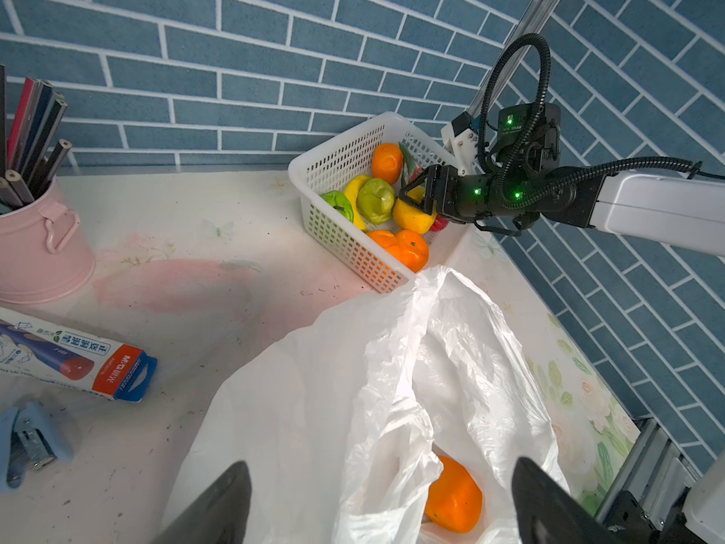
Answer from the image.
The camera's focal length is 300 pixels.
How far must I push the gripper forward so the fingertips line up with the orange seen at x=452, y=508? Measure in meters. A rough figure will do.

0.13

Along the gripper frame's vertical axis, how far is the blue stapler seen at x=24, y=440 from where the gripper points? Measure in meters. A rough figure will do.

down: 0.13

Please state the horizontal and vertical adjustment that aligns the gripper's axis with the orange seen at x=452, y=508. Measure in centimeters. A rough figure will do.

right: 8, down: 25

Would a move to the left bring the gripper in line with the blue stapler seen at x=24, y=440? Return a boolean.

true

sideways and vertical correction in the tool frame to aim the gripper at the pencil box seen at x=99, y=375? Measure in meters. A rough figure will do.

left: 0.27, down: 0.11

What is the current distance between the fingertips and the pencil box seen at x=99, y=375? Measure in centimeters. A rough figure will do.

34

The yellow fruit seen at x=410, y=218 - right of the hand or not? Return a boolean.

true

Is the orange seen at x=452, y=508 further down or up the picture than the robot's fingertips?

down

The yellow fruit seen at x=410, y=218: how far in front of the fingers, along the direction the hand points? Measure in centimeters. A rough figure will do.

43

